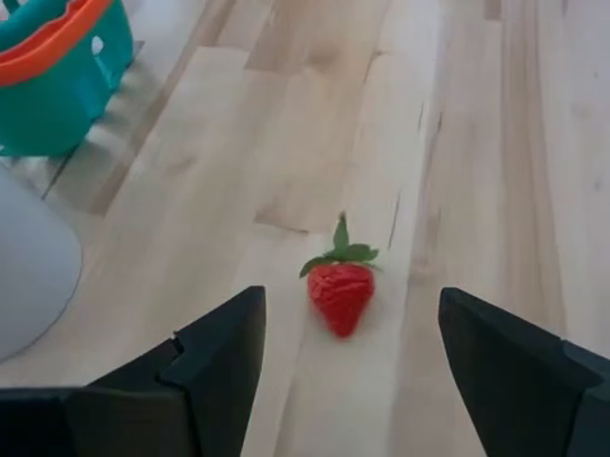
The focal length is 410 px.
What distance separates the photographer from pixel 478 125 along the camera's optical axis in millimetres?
273

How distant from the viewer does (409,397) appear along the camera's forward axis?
187mm

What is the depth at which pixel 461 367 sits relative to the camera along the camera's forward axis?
91 millimetres

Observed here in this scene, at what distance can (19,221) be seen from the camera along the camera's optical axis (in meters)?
0.194

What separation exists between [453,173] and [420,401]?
0.452ft

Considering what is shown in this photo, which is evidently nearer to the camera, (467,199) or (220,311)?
(220,311)

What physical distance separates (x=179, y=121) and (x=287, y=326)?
0.544 feet

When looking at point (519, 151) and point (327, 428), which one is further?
point (519, 151)

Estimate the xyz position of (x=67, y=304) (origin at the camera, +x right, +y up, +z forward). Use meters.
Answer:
(-0.127, -0.041, 0.222)

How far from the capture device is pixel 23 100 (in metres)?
0.223

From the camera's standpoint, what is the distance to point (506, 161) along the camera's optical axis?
25.6 cm

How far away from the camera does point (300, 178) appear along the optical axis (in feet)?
0.839

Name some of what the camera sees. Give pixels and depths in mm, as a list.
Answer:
- strawberry [341, 295]: 189 mm

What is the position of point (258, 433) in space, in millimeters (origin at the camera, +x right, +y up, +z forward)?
(-21, -92, 183)

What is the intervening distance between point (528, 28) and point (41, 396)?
398 mm

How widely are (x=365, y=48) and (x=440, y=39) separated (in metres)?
0.061

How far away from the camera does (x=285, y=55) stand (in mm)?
317

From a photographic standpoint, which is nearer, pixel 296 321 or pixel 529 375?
pixel 529 375
